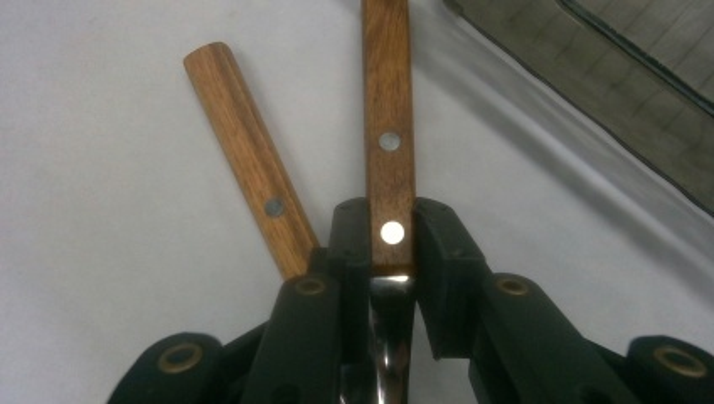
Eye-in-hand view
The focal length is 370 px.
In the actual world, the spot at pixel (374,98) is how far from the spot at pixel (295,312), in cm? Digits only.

5.6

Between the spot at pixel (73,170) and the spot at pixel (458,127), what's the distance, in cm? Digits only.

13.3

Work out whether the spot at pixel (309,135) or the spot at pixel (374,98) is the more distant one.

spot at pixel (309,135)

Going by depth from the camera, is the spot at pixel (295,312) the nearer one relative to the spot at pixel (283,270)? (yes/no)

yes

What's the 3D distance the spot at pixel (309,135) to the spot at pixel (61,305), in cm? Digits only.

9.7

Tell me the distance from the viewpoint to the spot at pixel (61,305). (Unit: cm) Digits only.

11.7

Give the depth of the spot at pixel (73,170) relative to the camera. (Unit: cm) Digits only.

12.5

